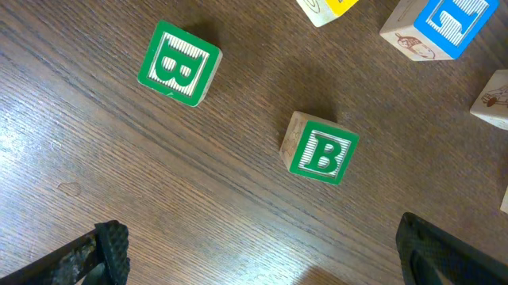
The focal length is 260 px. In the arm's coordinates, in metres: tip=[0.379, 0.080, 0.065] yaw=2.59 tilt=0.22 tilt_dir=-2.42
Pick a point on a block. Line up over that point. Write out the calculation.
Block: pixel (182, 58)
Spot straight below the gripper: (246, 167)
Error right in the picture ~ -0.030 m
Error up in the picture ~ 0.065 m
Picture right, in the arm's axes = (cos(yaw), sin(yaw)) = (cos(2.59), sin(2.59)) = (-0.852, 0.524)
Picture up, in the arm's axes = (-sin(yaw), cos(yaw)) = (-0.524, -0.852)
Move = error right * picture right + error up * picture up = -0.030 * (-0.852, 0.524) + 0.065 * (-0.524, -0.852) = (-0.009, -0.071) m
Goal = tip + move = (0.379, 0.080) + (-0.009, -0.071) = (0.370, 0.009) m
Length of the move = sqrt((-0.009)**2 + (-0.071)**2) = 0.072 m
Lined up already (within 0.02 m)? 0.072 >= 0.02, so no
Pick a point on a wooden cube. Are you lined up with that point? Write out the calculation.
Wooden cube: pixel (323, 11)
Spot straight below the gripper: (246, 167)
Error right in the picture ~ 0.037 m
Error up in the picture ~ 0.089 m
Picture right, in the arm's axes = (cos(yaw), sin(yaw)) = (cos(2.59), sin(2.59)) = (-0.852, 0.524)
Picture up, in the arm's axes = (-sin(yaw), cos(yaw)) = (-0.524, -0.852)
Move = error right * picture right + error up * picture up = 0.037 * (-0.852, 0.524) + 0.089 * (-0.524, -0.852) = (-0.078, -0.056) m
Goal = tip + move = (0.379, 0.080) + (-0.078, -0.056) = (0.301, 0.024) m
Length of the move = sqrt((-0.078)**2 + (-0.056)**2) = 0.096 m
Lined up (within 0.02 m)? 0.096 >= 0.02, so no
